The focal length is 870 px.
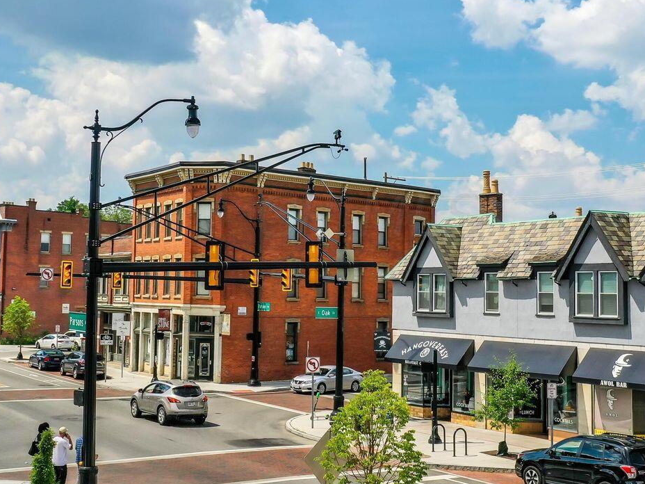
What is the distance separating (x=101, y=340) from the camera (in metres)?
66.3

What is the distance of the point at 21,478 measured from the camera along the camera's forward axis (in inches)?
979

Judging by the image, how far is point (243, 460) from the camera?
28364 millimetres

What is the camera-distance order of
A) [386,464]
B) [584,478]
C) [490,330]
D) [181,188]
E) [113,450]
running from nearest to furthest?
[386,464] < [584,478] < [113,450] < [490,330] < [181,188]

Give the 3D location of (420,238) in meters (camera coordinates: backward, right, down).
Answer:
(-39.27, 4.49, -0.17)

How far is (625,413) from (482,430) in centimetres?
707

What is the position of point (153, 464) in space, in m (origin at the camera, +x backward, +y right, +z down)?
(-27.69, -5.28, 6.95)

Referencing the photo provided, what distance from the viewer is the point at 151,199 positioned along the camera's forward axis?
62.4 meters

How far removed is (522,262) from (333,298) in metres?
24.6

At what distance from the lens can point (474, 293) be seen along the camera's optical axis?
36.8m

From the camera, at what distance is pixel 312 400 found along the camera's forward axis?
43136mm

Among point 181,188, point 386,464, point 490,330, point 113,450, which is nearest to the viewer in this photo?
point 386,464

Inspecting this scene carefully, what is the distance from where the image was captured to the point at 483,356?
35.1 meters

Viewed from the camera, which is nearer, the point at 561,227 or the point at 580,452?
the point at 580,452

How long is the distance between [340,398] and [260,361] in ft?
60.0

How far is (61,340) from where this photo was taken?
70875 mm

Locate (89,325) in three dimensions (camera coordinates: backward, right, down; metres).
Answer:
(-21.71, -5.71, 2.05)

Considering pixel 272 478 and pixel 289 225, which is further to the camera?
pixel 289 225

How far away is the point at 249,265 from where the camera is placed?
2292 centimetres

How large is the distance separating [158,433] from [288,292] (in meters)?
20.7

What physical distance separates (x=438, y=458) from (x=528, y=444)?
4855 mm

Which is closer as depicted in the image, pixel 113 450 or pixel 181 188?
pixel 113 450

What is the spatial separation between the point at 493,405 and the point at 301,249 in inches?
1117
